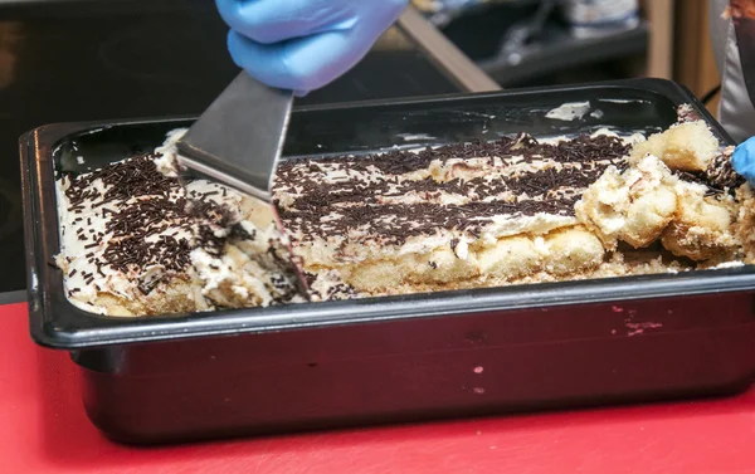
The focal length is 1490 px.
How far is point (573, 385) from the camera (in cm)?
95.8
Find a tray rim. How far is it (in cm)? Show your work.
Position in the image: (341, 311)
Edges: (29, 270), (749, 265)
Apparent size = √((749 - 29)² + (270 - 265)²) = 720 px
Physical size ≈ 43.7 cm
Distance = focal length · physical size / apparent size = 1490 · 43.7 / 720 = 90.4 cm
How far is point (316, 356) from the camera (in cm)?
91.2
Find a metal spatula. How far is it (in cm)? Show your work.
Position in the image: (242, 143)
Edges: (229, 86), (305, 294)
Apparent size = √((305 - 229)² + (294 - 86)²) = 221 px
Physical size ≈ 14.4 cm
Distance = focal length · physical size / apparent size = 1490 · 14.4 / 221 = 97.1 cm
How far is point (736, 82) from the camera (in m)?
1.258
